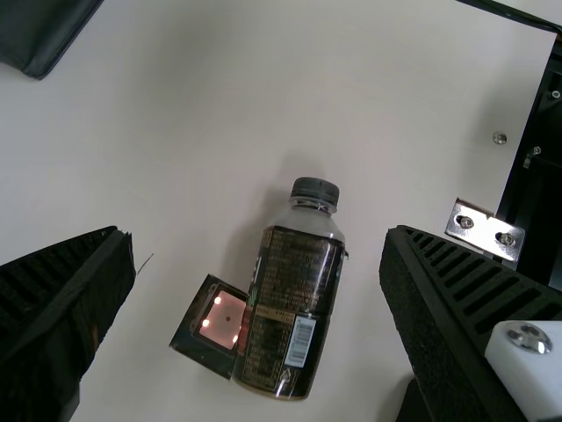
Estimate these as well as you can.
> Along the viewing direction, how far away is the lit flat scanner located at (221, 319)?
30.0 centimetres
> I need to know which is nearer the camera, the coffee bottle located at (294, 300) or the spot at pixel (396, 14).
the coffee bottle located at (294, 300)
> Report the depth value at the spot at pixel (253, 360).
23.5 centimetres
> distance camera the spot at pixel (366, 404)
28.6 centimetres
